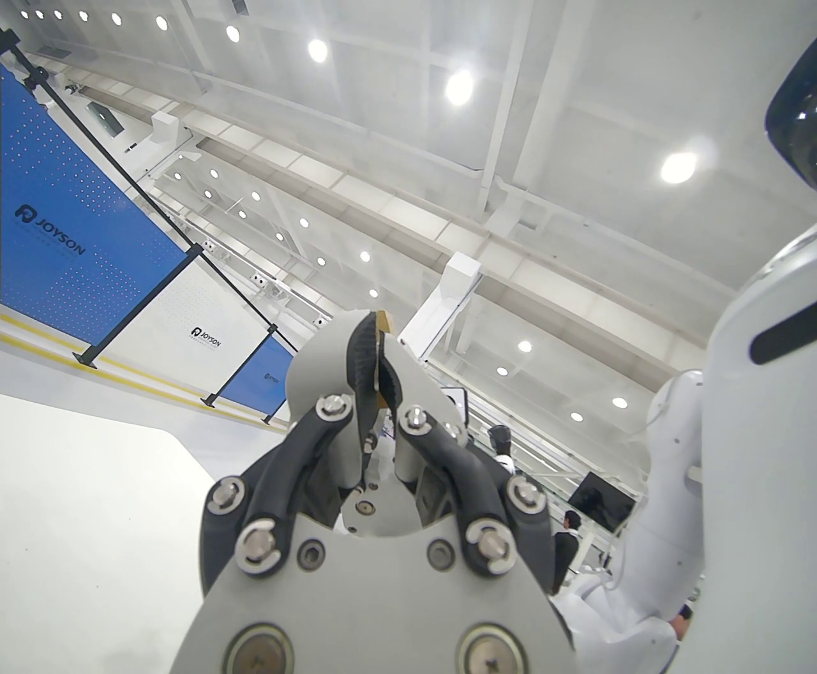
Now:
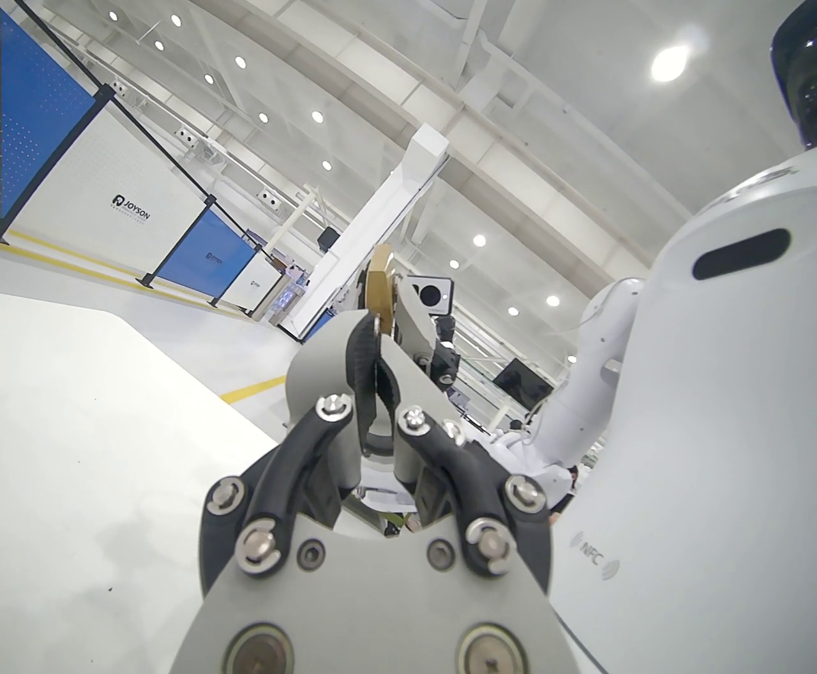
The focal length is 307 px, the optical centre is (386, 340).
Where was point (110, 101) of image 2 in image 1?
[198, 255]
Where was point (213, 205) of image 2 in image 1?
[274, 333]
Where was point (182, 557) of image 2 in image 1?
out of view
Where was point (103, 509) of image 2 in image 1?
[105, 643]
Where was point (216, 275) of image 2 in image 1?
[272, 393]
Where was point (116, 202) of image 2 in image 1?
[194, 333]
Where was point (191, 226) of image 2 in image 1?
[254, 351]
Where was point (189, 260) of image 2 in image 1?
[250, 381]
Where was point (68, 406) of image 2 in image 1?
[99, 524]
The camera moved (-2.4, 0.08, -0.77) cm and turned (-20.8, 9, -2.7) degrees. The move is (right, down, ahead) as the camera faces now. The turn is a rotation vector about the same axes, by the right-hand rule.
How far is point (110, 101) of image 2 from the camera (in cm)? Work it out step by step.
Same point in image 1: (198, 255)
Lens distortion: too large to triangulate
Depth ≈ 169.6 cm
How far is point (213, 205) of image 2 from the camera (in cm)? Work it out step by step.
Same point in image 1: (274, 333)
Lens distortion: small
With the camera's turn undone = (274, 333) rotated by (20.8, -9, 2.7) degrees = (206, 202)
Disparity in x = 206 - 213 = -7 px, too small to triangulate
Depth ≈ 311.9 cm
